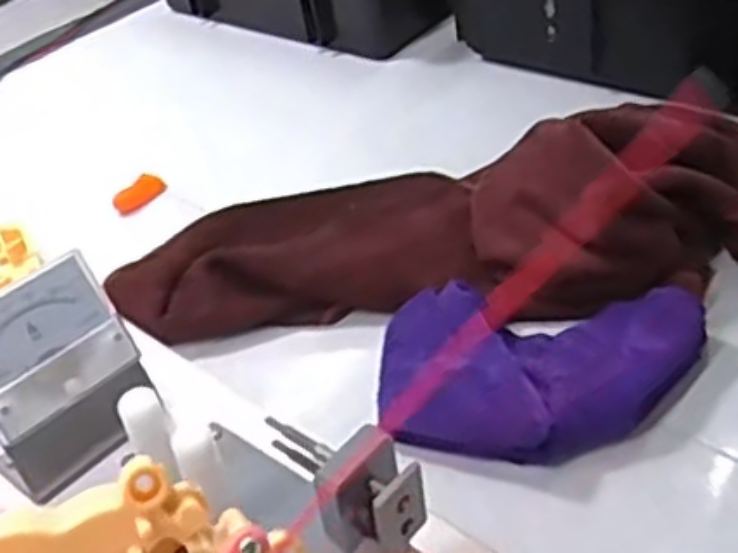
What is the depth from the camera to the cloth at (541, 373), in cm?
51.2
